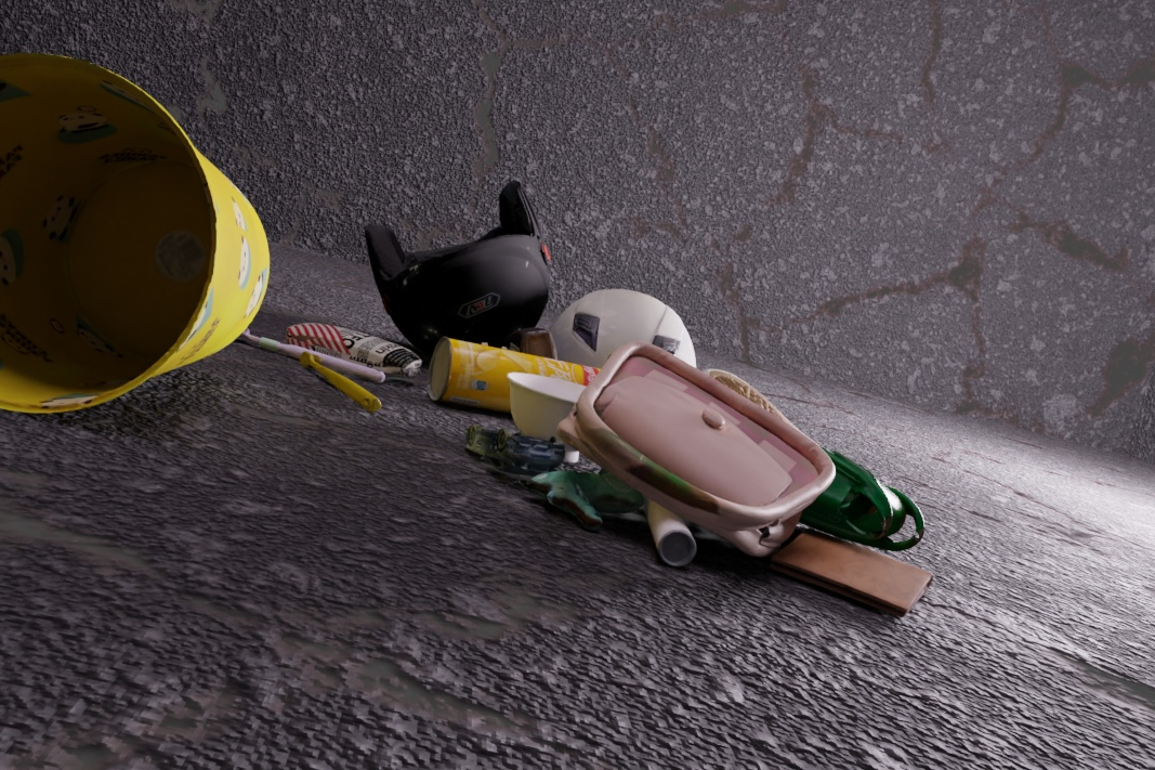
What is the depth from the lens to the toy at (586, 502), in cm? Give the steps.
Opposite edges: (528, 481), (644, 503)
Actual size parallel to the image plane ~ 9.0 cm
Apparent size = sqrt((644 - 528)**2 + (503 - 481)**2) = 118 px
Focal length ~ 990 px
Distance = focal length * actual size / apparent size = 990 * 9.0 / 118 = 75.5 cm
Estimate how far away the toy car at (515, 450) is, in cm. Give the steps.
Opposite edges: (465, 442), (564, 464)
Actual size parallel to the image plane ~ 8.4 cm
Apparent size = sqrt((564 - 465)**2 + (464 - 442)**2) = 101 px
Distance = focal length * actual size / apparent size = 990 * 8.4 / 101 = 82.3 cm
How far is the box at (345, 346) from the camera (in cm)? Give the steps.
Opposite edges: (287, 327), (420, 368)
Actual size parallel to the image plane ~ 15.6 cm
Apparent size = sqrt((420 - 287)**2 + (368 - 327)**2) = 139 px
Distance = focal length * actual size / apparent size = 990 * 15.6 / 139 = 111.1 cm
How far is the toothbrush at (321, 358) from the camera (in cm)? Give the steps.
Opposite edges: (239, 336), (385, 378)
Actual size parallel to the image plane ~ 16.6 cm
Apparent size = sqrt((385 - 239)**2 + (378 - 336)**2) = 152 px
Distance = focal length * actual size / apparent size = 990 * 16.6 / 152 = 108.1 cm
